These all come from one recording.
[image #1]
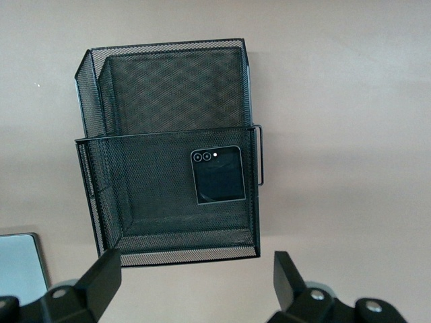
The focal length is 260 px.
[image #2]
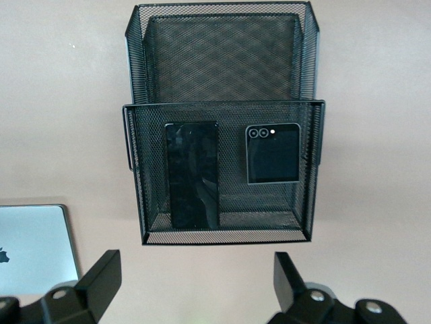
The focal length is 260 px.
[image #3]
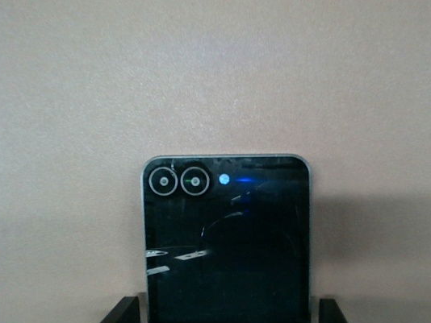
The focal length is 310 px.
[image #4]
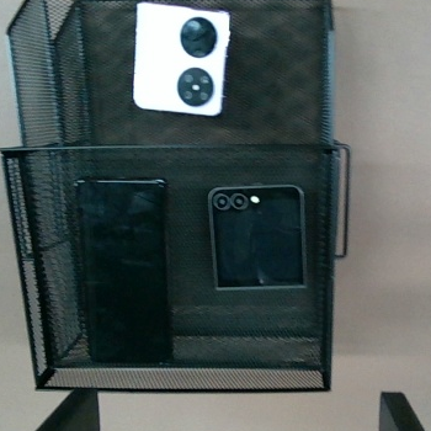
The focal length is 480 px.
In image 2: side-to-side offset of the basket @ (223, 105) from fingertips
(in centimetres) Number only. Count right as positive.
+2
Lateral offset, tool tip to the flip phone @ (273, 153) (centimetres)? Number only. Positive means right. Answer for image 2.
+9
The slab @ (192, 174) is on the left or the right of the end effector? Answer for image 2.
left
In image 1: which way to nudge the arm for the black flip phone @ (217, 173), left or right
right
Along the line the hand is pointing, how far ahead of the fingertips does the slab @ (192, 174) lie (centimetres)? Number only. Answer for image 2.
20
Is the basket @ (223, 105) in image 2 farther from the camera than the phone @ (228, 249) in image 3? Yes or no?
Yes
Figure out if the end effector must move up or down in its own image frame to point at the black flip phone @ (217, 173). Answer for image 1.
up
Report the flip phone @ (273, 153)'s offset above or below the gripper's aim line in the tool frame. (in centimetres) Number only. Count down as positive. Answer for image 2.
-5
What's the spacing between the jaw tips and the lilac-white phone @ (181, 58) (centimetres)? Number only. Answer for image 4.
32
